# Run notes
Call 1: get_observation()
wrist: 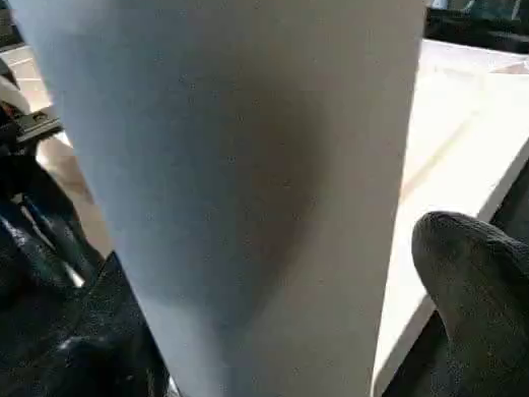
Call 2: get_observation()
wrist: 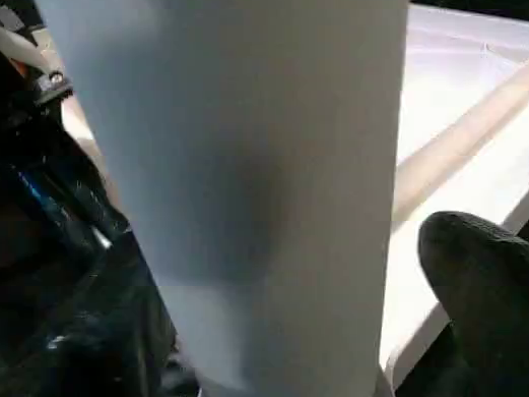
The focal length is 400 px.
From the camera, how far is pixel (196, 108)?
About 4.4 centimeters.
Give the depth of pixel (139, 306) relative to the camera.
About 6.5 centimeters.
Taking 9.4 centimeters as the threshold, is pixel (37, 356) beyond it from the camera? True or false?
False.
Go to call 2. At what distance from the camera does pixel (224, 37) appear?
About 4.0 centimeters.
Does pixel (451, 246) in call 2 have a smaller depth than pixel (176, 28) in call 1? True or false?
False.
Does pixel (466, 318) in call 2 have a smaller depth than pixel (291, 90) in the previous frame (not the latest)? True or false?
False.
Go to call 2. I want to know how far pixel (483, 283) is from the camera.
About 7.5 centimeters.
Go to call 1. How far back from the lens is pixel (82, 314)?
About 6.5 centimeters.
